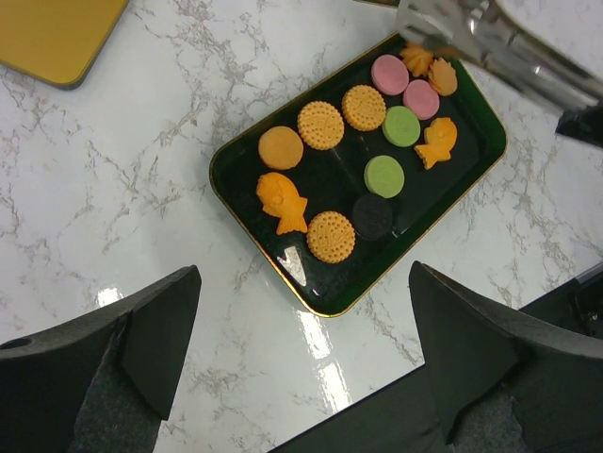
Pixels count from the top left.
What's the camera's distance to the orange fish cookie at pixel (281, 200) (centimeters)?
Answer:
roughly 32.9 centimeters
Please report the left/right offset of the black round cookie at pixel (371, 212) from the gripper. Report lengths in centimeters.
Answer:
right by 6.5 centimeters
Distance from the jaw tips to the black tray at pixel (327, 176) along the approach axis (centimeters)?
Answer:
roughly 18.9 centimeters
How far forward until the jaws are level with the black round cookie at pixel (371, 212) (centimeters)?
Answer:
roughly 16.1 centimeters
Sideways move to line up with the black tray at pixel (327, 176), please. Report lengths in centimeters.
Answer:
right by 2.2 centimeters
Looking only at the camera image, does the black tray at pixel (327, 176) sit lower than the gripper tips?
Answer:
no
